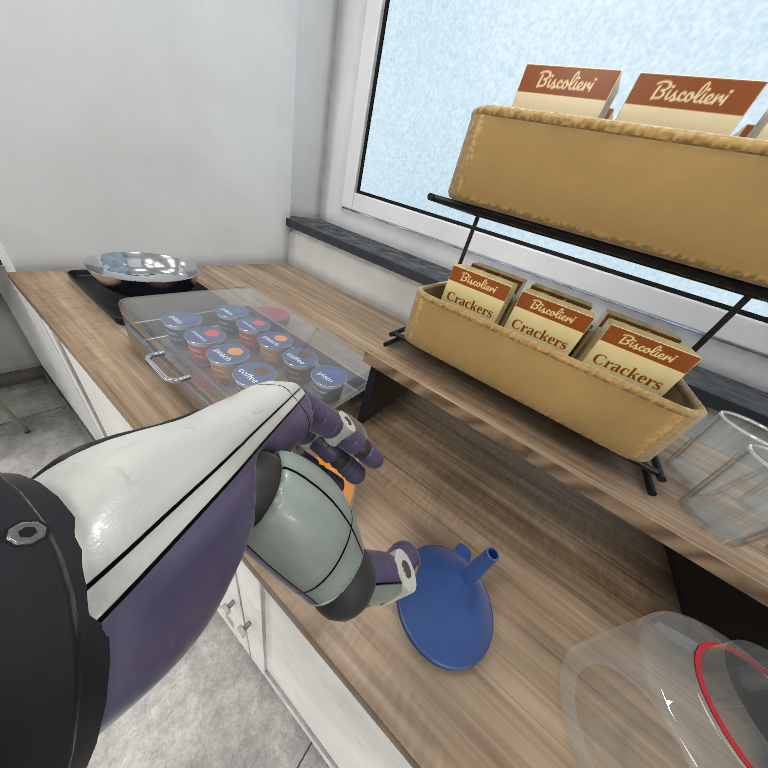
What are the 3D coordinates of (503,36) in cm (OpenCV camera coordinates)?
(33.4, -97.0, 75.2)

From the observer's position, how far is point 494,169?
0.28 m

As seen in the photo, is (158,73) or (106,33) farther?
(158,73)

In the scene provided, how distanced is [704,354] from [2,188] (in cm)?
175.5

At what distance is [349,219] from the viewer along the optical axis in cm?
122.3

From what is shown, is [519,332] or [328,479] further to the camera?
[519,332]

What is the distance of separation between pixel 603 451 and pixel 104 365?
80.2 cm

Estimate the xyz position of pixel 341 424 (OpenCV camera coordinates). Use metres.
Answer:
(-0.024, 0.023, 0.155)

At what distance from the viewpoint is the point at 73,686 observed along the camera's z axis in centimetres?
3.2

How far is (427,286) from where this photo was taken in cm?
41.0

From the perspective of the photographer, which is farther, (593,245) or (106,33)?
(106,33)

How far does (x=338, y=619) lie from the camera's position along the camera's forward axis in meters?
0.08

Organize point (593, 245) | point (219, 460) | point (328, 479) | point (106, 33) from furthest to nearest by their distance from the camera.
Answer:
point (106, 33) > point (593, 245) > point (328, 479) > point (219, 460)

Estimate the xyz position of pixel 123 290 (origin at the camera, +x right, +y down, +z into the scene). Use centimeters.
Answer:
(-58.8, -21.1, 60.8)

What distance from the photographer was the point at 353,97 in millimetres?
1026

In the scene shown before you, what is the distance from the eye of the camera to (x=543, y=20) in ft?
2.30

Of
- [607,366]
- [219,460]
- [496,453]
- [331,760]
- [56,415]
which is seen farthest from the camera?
[56,415]

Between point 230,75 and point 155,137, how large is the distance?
0.29m

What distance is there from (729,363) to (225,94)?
5.272 feet

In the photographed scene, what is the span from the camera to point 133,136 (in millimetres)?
686

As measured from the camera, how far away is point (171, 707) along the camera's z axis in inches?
29.16

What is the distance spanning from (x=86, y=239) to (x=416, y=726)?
1160mm

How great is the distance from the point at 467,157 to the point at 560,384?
0.894 feet
